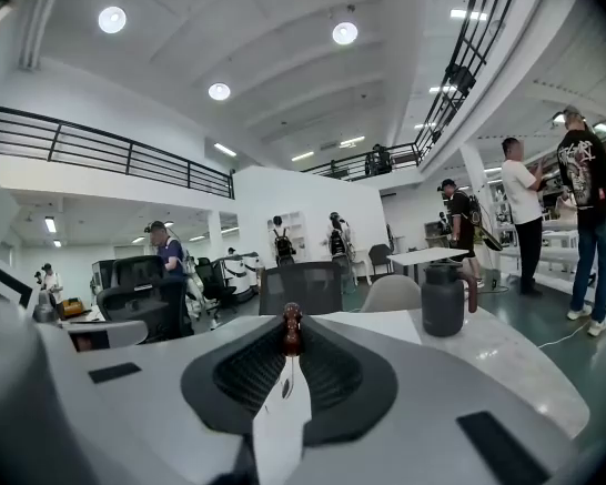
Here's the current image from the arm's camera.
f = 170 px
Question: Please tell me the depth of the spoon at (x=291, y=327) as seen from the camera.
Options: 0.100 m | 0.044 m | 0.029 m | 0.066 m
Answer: 0.100 m

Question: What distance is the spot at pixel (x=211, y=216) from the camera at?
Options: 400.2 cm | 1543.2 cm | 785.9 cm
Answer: 400.2 cm

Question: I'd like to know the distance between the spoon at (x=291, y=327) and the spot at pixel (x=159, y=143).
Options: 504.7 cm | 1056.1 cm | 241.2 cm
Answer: 504.7 cm

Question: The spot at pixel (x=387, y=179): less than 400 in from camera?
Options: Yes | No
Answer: Yes

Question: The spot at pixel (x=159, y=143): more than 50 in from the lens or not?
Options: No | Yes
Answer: Yes

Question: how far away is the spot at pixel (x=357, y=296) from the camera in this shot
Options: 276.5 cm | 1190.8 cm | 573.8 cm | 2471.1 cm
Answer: 276.5 cm

